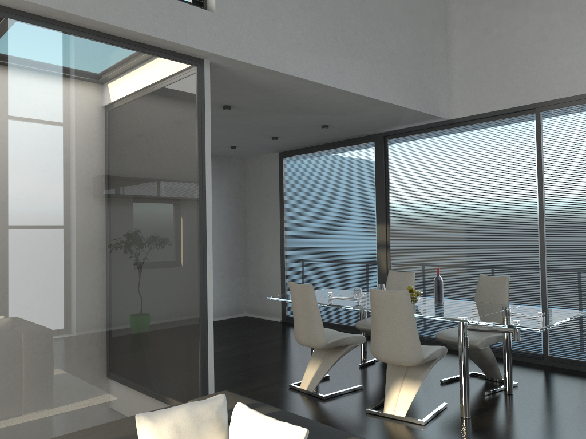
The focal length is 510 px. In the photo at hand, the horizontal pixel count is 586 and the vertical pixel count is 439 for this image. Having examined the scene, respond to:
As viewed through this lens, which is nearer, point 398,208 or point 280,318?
point 398,208

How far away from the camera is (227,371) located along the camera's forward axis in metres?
5.14

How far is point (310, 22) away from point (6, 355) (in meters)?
3.40

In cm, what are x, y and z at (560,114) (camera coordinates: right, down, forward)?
(269, -106, 510)

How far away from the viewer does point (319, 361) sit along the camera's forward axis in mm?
4527

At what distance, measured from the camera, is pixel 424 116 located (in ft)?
19.0

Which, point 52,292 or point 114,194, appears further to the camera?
point 114,194

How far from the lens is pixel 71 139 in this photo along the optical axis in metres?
3.10

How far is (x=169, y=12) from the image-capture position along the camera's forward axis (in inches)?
135

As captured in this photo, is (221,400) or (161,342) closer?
(221,400)

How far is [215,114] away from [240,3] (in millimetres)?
1793

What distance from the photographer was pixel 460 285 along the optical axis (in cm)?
586

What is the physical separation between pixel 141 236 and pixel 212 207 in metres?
4.93

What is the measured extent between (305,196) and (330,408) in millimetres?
4150

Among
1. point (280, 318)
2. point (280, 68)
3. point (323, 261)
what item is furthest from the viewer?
point (280, 318)

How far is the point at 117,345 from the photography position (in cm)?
326

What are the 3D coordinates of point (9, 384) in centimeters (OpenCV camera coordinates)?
(-158, 92, 282)

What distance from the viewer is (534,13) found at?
5283 millimetres

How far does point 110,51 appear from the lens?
130 inches

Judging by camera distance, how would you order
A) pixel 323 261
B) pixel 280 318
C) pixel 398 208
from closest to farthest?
pixel 398 208 → pixel 323 261 → pixel 280 318

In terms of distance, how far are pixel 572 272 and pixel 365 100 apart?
2.65m

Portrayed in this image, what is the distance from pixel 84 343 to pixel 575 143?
4.73 meters

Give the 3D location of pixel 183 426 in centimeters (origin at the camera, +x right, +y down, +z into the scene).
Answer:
(-40, 75, 184)
